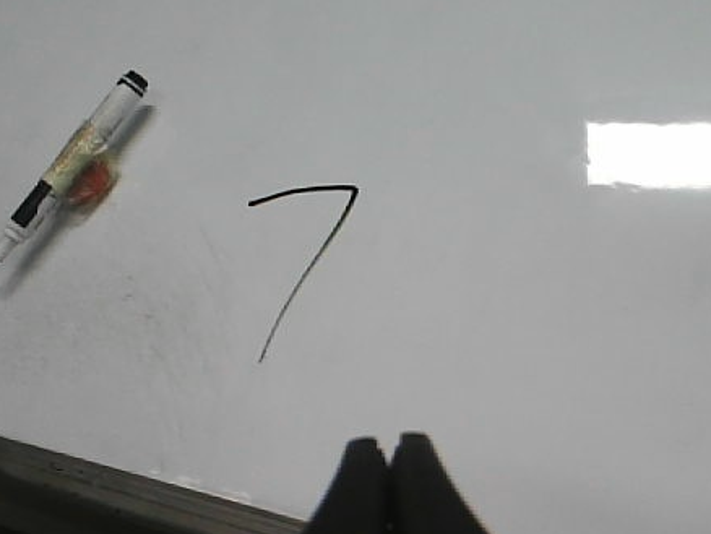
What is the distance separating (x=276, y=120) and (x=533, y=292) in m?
0.179

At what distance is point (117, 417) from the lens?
41.2cm

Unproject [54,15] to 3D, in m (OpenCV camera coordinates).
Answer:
(-0.199, -0.166, 0.541)

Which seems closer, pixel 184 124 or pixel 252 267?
pixel 252 267

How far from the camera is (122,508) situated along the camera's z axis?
1.267 feet

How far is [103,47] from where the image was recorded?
20.26 inches

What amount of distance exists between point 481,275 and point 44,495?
9.76 inches

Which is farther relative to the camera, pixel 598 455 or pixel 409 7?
pixel 409 7

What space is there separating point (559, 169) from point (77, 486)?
28.2cm

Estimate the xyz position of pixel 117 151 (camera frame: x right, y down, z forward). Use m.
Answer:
(-0.140, -0.068, 0.479)

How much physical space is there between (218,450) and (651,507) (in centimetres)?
19.7

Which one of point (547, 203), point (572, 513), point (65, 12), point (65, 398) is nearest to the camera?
point (572, 513)

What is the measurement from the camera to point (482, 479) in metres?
0.331

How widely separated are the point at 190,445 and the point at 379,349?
0.105 metres

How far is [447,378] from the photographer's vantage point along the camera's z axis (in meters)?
0.354

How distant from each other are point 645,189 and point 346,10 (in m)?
0.203

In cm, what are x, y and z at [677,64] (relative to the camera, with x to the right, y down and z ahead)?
(15.1, -9.5, 37.0)

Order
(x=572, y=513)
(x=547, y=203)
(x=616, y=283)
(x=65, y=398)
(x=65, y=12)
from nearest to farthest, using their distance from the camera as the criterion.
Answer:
(x=572, y=513)
(x=616, y=283)
(x=547, y=203)
(x=65, y=398)
(x=65, y=12)

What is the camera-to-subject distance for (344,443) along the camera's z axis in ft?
1.182

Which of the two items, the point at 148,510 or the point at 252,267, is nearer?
the point at 148,510

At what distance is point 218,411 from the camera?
39.1 cm

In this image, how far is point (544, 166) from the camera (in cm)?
37.6

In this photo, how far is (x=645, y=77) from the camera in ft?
1.226
